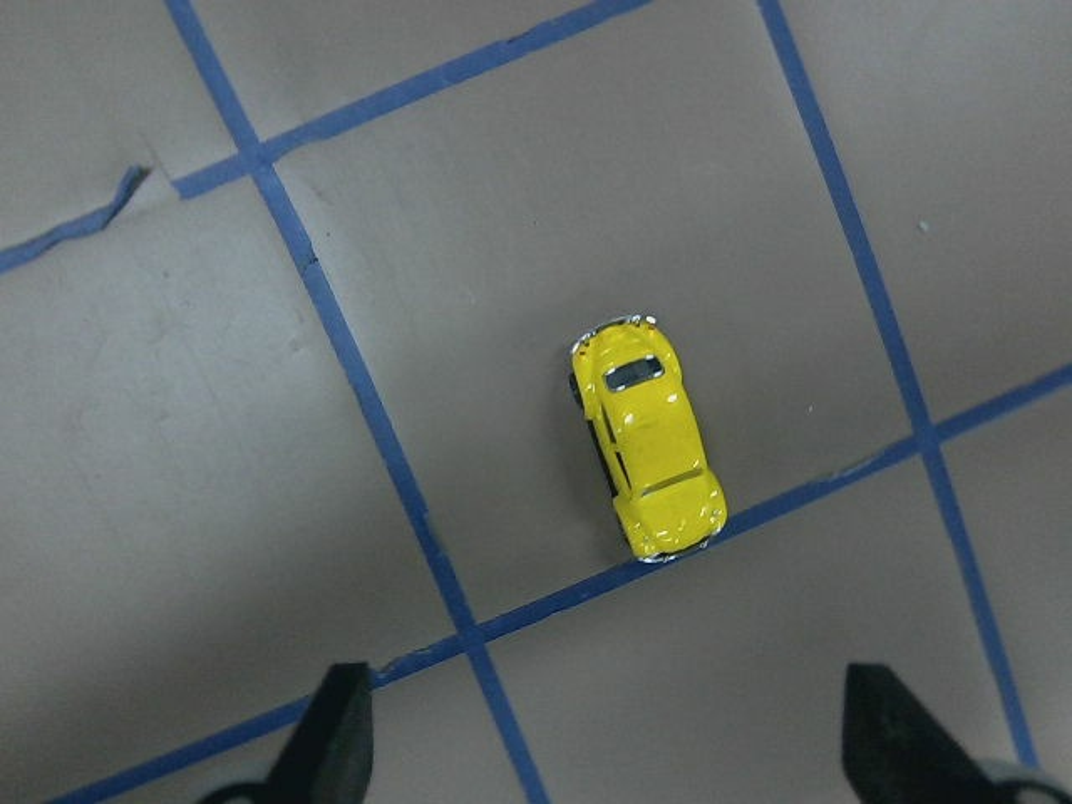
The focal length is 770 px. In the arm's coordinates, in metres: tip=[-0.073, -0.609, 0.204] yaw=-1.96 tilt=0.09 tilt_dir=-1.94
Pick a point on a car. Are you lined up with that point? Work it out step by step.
Car: at (627, 386)
Where the gripper would land: (525, 481)
Error right in the picture ≈ 0.041 m
Error up in the picture ≈ 0.047 m
Picture right, in the arm's axes = (cos(yaw), sin(yaw)) = (cos(-1.96), sin(-1.96)) = (-0.379, -0.925)
Picture up, in the arm's axes = (-sin(yaw), cos(yaw)) = (0.925, -0.379)
Move = error right · picture right + error up · picture up = 0.041 · (-0.379, -0.925) + 0.047 · (0.925, -0.379) = (0.028, -0.056) m
Target = tip + move = (-0.073, -0.609) + (0.028, -0.056) = (-0.045, -0.665) m
Distance to move = √(0.028² + (-0.056)²) = 0.063 m
Lined up (within 0.02 m)? 0.063 ≥ 0.02, so no
